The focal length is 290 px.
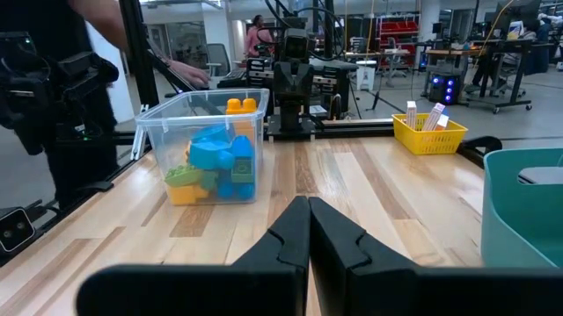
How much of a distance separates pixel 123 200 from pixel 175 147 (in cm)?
15.7

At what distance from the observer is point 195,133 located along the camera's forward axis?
16.15 inches

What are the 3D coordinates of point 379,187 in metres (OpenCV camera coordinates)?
(0.170, 0.048, 0.496)

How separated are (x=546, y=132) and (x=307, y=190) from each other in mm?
4026

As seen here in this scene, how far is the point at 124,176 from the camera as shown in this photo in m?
0.58

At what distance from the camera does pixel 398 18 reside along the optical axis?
4.60 m

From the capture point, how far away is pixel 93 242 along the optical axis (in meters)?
0.38

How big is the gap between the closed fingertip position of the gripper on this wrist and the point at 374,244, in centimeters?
4.3

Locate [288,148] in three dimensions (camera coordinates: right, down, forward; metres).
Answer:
(0.018, -0.027, 0.688)

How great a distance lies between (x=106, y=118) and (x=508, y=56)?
5.31 meters

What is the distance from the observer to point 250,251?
0.214ft

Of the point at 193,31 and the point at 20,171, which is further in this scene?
the point at 193,31

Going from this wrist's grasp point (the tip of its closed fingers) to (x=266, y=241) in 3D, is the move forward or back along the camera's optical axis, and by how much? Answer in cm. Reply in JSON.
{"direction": "back", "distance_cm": 4.0}

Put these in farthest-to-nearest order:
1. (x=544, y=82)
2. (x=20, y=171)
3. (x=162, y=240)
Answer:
1. (x=544, y=82)
2. (x=20, y=171)
3. (x=162, y=240)

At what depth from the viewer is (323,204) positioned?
98 millimetres

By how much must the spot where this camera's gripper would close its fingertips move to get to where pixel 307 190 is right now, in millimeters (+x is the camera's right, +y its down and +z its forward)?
(35, 34, 389)

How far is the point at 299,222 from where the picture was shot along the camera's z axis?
0.266 feet

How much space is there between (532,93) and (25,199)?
7062mm

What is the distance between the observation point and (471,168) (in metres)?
0.55

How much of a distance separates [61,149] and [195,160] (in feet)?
2.03

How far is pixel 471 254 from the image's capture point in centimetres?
33.7

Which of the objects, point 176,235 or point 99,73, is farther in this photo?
point 99,73

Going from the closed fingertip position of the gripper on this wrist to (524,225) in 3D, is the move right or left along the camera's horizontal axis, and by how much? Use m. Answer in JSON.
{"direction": "right", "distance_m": 0.275}

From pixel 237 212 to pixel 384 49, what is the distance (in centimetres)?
509.7

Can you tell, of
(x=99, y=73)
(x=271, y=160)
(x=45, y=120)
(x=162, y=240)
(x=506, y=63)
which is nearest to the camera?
(x=162, y=240)

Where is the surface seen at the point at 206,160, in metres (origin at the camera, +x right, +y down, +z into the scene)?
(-0.113, 0.000, 0.430)

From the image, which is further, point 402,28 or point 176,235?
point 402,28
